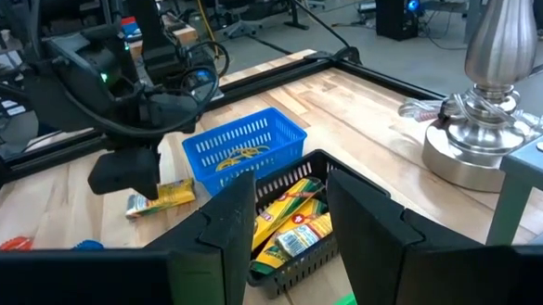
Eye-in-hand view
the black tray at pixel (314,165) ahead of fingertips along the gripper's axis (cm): 24
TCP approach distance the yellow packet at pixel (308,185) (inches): 8
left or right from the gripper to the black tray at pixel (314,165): right
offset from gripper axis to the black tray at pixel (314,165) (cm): right: 4, down: 11
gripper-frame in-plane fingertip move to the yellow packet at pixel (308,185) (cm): right: 3, down: 11
